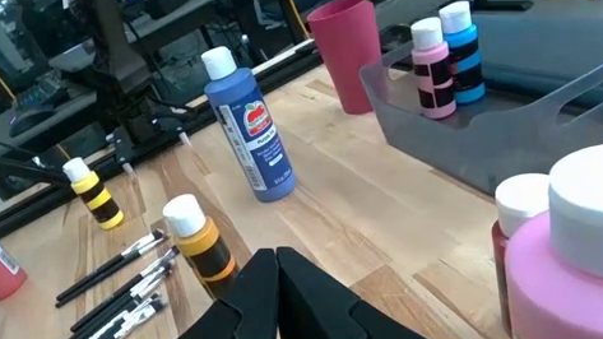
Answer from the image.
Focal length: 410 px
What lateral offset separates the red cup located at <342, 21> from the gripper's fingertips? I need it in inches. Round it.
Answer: Right by 4 inches.
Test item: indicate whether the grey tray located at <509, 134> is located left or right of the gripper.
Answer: Right.
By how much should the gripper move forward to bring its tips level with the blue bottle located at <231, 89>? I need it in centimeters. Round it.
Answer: Roughly 30 centimeters.
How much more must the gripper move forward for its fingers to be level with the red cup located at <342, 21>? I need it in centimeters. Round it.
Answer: Roughly 41 centimeters.
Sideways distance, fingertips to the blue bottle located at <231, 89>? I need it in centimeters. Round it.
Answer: Left by 2 centimeters.
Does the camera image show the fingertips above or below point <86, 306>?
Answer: Above.
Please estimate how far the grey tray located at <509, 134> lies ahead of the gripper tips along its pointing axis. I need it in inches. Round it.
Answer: Roughly 7 inches.
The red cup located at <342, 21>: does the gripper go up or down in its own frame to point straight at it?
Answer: Up.
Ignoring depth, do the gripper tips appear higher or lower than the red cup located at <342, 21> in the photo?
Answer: Lower.
